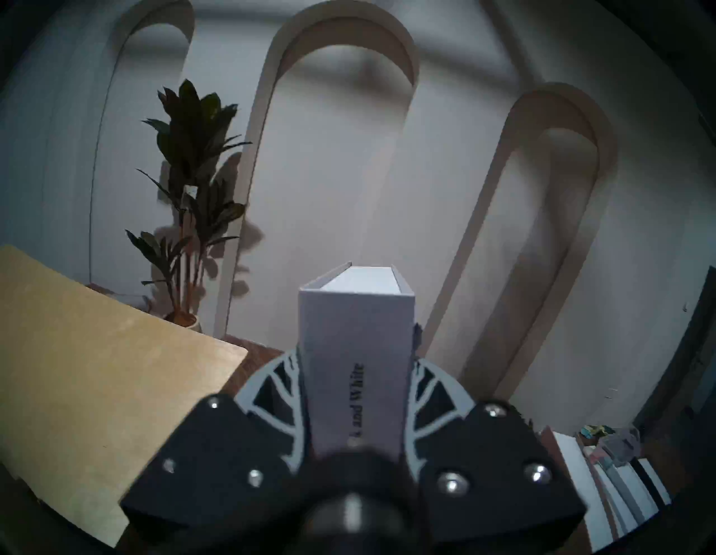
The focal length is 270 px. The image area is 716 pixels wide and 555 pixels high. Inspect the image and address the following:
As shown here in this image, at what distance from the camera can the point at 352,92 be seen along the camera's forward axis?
4.756 feet

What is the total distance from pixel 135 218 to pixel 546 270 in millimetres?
2822

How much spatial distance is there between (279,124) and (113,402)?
1.579m

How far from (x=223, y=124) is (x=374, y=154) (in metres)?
0.815

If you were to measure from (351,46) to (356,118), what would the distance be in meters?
0.418

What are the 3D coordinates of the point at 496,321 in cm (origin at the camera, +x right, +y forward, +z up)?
(97.9, 181.3, -29.5)

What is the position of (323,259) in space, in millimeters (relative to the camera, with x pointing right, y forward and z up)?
(-200, 1752, 127)

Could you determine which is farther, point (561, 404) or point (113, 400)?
point (561, 404)

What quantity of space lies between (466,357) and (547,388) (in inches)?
24.02

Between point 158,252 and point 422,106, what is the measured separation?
1611mm

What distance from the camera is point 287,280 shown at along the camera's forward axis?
1.815 metres

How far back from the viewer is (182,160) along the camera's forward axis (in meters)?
1.256

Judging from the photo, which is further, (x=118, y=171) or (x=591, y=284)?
(x=118, y=171)

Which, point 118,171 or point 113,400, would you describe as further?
point 118,171

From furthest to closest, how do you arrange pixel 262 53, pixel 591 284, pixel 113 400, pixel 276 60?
pixel 591 284, pixel 276 60, pixel 262 53, pixel 113 400

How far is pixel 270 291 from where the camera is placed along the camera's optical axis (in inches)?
72.68

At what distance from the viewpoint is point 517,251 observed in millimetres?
1664

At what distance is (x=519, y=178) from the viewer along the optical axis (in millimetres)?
1533

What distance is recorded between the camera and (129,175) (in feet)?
5.341

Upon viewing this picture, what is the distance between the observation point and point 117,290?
6.217 ft

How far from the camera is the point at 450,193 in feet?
4.612

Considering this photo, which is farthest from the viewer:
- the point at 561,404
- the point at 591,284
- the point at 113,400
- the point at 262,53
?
the point at 561,404

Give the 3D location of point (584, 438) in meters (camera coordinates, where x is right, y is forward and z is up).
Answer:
(1.891, 1.821, -1.308)
